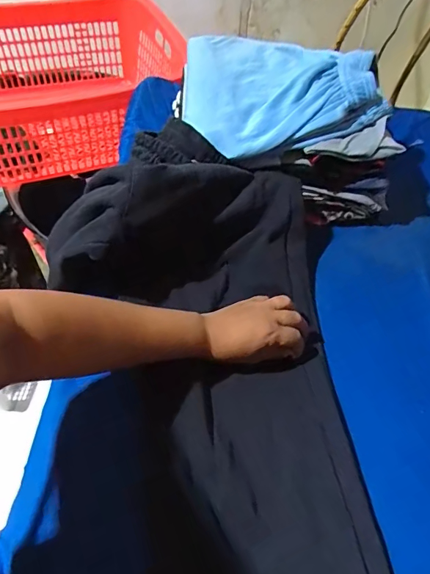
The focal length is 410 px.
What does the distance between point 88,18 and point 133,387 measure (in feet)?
3.30

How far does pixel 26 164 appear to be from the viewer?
853 mm

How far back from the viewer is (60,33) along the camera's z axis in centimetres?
103.9

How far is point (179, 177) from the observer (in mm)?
475

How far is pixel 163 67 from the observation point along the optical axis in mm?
1084

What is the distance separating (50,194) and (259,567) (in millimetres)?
863

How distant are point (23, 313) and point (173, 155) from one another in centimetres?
29.3

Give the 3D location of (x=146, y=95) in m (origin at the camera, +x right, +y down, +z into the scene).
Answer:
(-0.124, -0.348, 0.744)

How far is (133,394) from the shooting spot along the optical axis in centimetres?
45.2

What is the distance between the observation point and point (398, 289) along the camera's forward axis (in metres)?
0.57

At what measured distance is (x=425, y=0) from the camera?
1141 millimetres

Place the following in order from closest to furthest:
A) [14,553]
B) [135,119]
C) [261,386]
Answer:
[14,553] → [261,386] → [135,119]

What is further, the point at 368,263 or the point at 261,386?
the point at 368,263

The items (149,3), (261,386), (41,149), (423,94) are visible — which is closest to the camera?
(261,386)

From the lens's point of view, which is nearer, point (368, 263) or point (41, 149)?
point (368, 263)

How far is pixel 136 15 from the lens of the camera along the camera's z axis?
3.451 ft

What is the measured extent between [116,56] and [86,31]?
0.10 meters

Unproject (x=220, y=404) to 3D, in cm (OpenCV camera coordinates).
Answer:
(0.6, 13.1, 45.9)

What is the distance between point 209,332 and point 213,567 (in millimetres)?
229

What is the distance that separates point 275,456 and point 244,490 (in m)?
0.05

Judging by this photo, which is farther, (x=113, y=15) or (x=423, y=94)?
(x=423, y=94)

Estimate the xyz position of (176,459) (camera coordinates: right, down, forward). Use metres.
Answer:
(-0.041, 0.185, 0.438)

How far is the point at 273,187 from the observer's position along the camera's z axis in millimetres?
549
